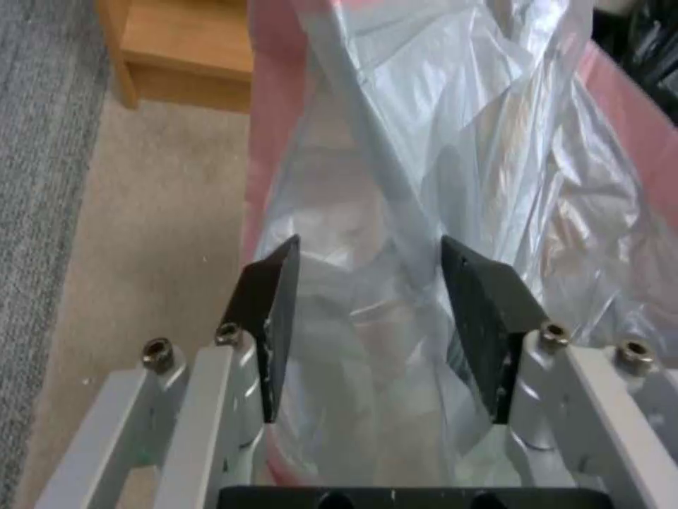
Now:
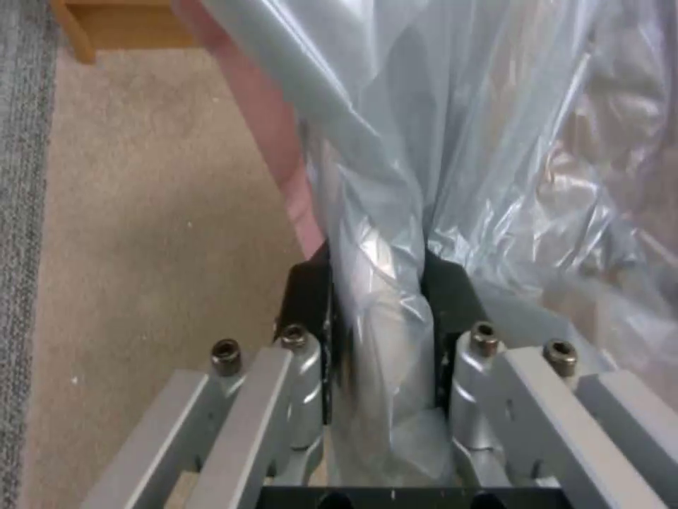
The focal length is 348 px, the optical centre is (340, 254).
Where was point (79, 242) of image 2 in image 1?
[104, 258]
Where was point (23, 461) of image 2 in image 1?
[27, 451]
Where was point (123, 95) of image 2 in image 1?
[158, 139]
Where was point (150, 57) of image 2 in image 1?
[184, 112]
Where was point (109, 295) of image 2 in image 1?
[126, 309]
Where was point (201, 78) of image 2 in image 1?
[226, 136]
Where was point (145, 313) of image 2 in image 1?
[157, 330]
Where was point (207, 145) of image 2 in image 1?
[226, 193]
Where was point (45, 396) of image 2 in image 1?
[56, 392]
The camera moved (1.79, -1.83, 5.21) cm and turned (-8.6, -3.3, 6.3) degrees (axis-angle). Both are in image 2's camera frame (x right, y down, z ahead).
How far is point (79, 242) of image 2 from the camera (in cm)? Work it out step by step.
Match in image 1: (104, 258)
Lens distortion: small
Without the rotation = (104, 258) rotated by (8.6, 3.3, -6.3) degrees = (130, 230)
Parallax in x = 130 - 79 = 51 px
Pixels from centre = 130 - 340 = -210 px
Depth = (focal length · move right - pixels from centre · move ahead) / parallax = (348 · 1.79 - (-210) · 5.21) / 51 = (622.92 - (-1094.1)) / 51 = 1717.02 / 51 = 33.7 cm
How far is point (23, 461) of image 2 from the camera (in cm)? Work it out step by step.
Match in image 1: (27, 451)
Lens distortion: small, but non-square pixels can throw off triangulation
Depth ≈ 28.4 cm
